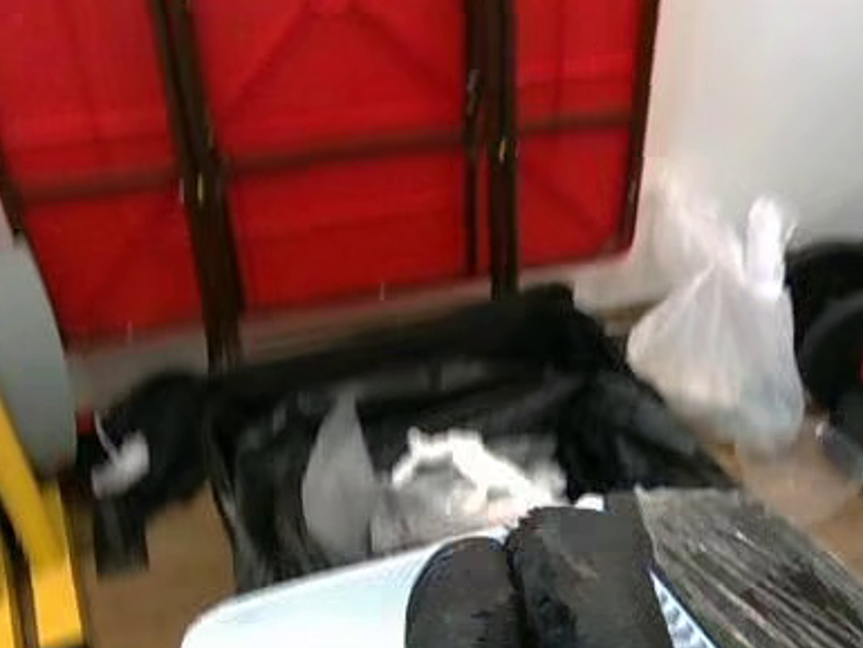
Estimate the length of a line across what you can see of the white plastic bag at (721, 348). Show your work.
Actual size ~ 29.0 cm
Edges: (706, 431), (743, 232)
Size in pixels = sqrt((743 - 706)**2 + (431 - 232)**2) = 202 px
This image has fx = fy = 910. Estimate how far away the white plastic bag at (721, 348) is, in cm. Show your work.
Depth = focal length * actual size / size in pixels = 910 * 29.0 / 202 = 130.6 cm
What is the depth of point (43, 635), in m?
1.003
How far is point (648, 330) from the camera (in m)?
1.336
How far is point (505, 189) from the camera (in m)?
1.198
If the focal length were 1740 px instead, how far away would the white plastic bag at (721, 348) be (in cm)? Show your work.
Depth = focal length * actual size / size in pixels = 1740 * 29.0 / 202 = 249.8 cm
